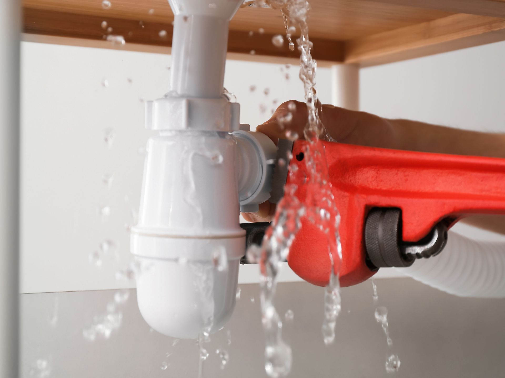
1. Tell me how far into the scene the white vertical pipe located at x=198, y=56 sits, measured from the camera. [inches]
17.8 inches
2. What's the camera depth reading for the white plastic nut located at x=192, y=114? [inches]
17.7 inches
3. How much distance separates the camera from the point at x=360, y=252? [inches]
20.2 inches
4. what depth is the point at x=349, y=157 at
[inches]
20.2 inches
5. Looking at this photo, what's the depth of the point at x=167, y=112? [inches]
17.8 inches
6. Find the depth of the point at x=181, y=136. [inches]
17.7 inches
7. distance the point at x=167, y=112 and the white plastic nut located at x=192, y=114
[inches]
0.6 inches
